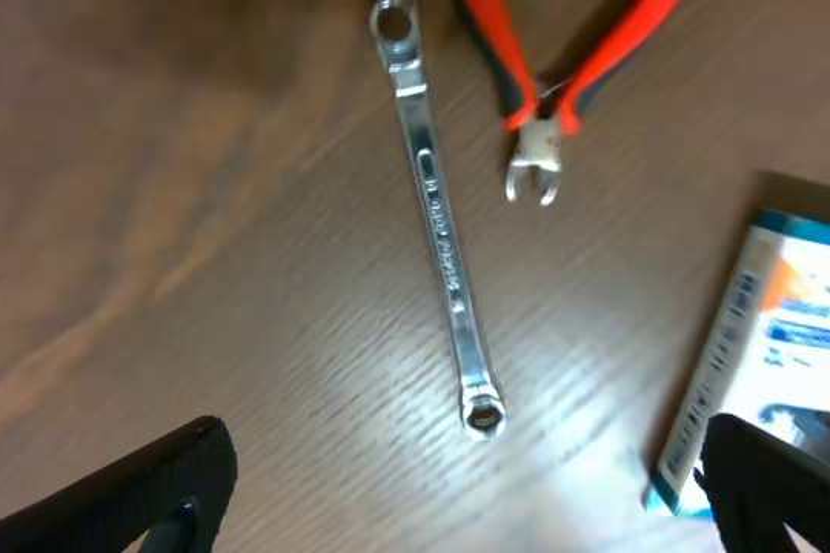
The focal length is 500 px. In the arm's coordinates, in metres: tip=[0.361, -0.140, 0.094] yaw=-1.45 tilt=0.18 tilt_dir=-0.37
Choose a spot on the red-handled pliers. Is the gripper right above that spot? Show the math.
Red-handled pliers: at (641, 22)
Where the gripper would land: (436, 292)
Gap right in the image: about 0.065 m
Gap up in the image: about 0.095 m
Image right, in the arm's axes = (cos(yaw), sin(yaw)) = (cos(-1.45), sin(-1.45)) = (0.121, -0.993)
Image up, in the arm's axes = (-sin(yaw), cos(yaw)) = (0.993, 0.121)
Move = gap right * image right + gap up * image up = 0.065 * (0.121, -0.993) + 0.095 * (0.993, 0.121) = (0.102, -0.053) m
Goal = tip + move = (0.361, -0.140) + (0.102, -0.053) = (0.463, -0.193) m
Length of the move = sqrt(0.102^2 + (-0.053)^2) = 0.115 m
Lined up (within 0.02 m)? 0.115 >= 0.02, so no
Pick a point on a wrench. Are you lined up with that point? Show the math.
Wrench: at (434, 194)
Where the gripper would land: (436, 292)
Gap right in the image: about -0.001 m
Gap up in the image: about 0.038 m
Image right, in the arm's axes = (cos(yaw), sin(yaw)) = (cos(-1.45), sin(-1.45)) = (0.121, -0.993)
Image up, in the arm's axes = (-sin(yaw), cos(yaw)) = (0.993, 0.121)
Move = gap right * image right + gap up * image up = -0.001 * (0.121, -0.993) + 0.038 * (0.993, 0.121) = (0.038, 0.006) m
Goal = tip + move = (0.361, -0.140) + (0.038, 0.006) = (0.399, -0.134) m
Length of the move = sqrt(0.038^2 + 0.006^2) = 0.038 m
Lined up (within 0.02 m)? 0.038 >= 0.02, so no
